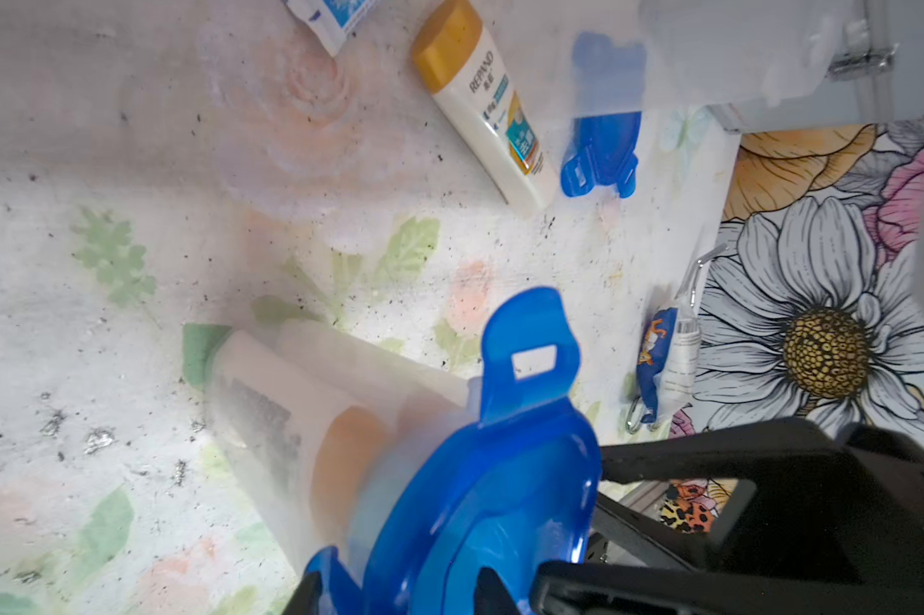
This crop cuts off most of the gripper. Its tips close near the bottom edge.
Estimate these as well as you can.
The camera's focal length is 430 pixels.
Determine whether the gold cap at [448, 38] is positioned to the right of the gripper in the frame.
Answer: yes
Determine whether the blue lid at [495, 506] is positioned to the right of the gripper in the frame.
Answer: yes
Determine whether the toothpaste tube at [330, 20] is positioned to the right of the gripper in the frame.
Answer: no
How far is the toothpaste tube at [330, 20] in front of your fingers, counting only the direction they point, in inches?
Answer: About 6.3 in along the axis.
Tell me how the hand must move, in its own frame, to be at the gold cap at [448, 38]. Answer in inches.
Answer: It's 0.9 in right, 4.8 in up and 7.3 in forward in the gripper's frame.
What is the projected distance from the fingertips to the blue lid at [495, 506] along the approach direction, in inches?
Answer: Around 0.3 in forward.
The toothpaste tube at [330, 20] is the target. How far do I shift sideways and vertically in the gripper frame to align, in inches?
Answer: Shift 1.2 in left and 4.9 in up.
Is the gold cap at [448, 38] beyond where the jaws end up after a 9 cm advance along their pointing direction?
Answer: yes
